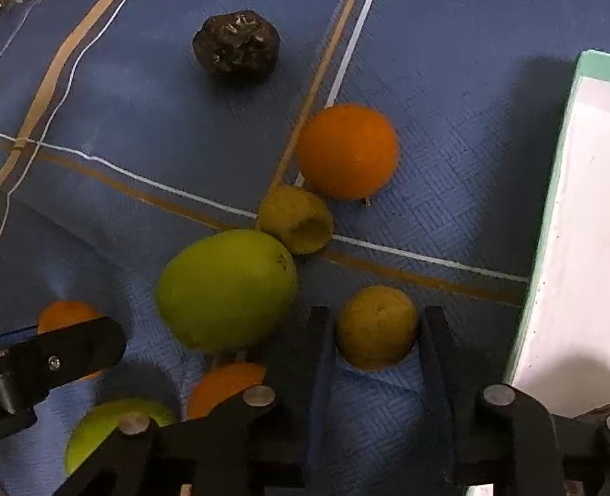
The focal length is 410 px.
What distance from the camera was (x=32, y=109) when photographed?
25.0 centimetres

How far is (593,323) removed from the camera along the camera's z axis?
10.8 cm

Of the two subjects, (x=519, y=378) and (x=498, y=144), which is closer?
(x=519, y=378)

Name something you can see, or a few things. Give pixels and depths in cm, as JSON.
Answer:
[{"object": "big green fruit", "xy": [226, 289], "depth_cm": 11.8}, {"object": "small yellow-brown fruit", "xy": [376, 327], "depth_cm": 11.0}, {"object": "dark wrinkled fruit", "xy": [236, 45], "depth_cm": 16.2}]

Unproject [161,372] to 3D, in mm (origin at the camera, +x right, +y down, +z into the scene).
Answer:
(-59, 50, 153)

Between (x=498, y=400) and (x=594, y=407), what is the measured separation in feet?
0.206

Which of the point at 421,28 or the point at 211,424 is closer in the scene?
the point at 211,424

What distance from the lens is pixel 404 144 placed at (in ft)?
0.490

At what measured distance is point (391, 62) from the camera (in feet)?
0.531

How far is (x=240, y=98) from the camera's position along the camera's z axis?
7.14 inches

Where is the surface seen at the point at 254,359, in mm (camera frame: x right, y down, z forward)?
(-18, 40, 142)

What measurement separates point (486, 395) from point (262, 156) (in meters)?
0.128

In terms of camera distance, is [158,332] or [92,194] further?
[92,194]

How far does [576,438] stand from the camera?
0.062 metres

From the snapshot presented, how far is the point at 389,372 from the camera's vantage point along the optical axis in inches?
5.02

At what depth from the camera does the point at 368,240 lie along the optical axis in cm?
14.3

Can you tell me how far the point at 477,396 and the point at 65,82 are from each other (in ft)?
1.010

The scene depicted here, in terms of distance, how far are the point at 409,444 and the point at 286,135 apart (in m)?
0.127
